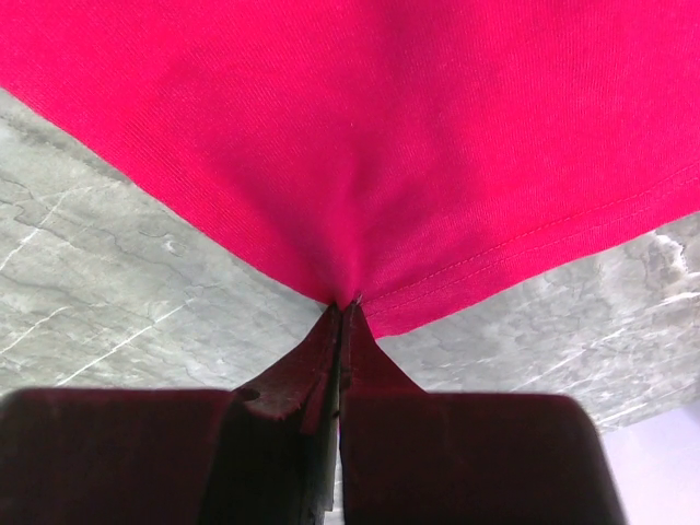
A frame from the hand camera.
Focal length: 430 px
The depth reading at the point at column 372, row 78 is 9.1 cm.
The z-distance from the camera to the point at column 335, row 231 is 12.0 cm.
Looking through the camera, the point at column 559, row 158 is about 11.8 cm away.
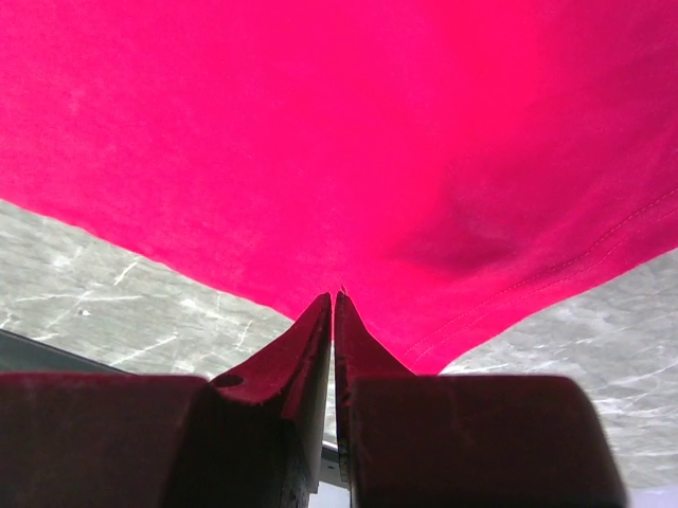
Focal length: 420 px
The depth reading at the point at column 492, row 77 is 11.1 cm.
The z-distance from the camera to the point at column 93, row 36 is 12.1 cm.
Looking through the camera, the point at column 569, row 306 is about 17.6 cm away.
